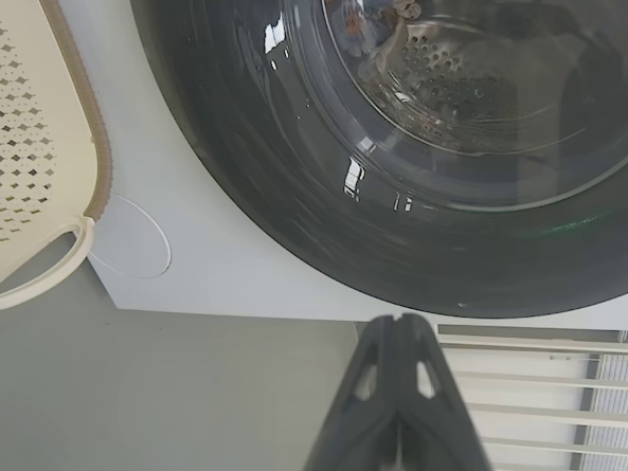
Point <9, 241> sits 43.3 cm from the camera.
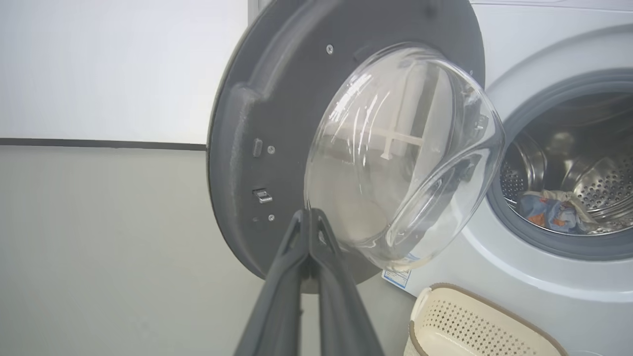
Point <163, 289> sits 64.1 cm from the camera.
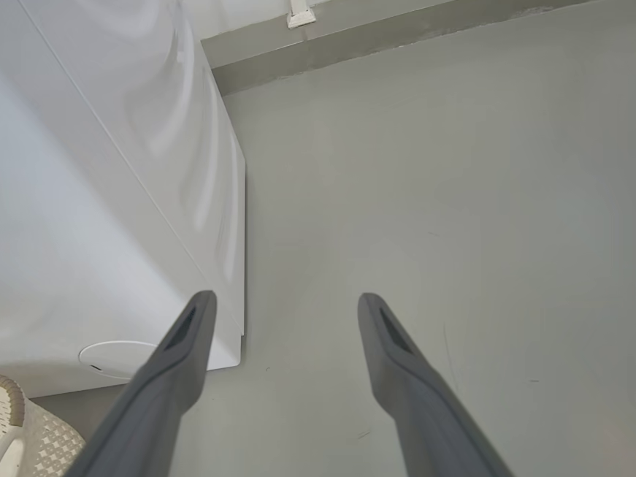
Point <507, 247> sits 47.5 cm from the camera.
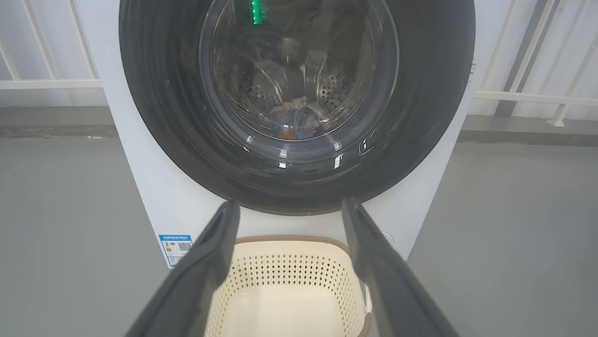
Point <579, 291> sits 58.9 cm from the camera.
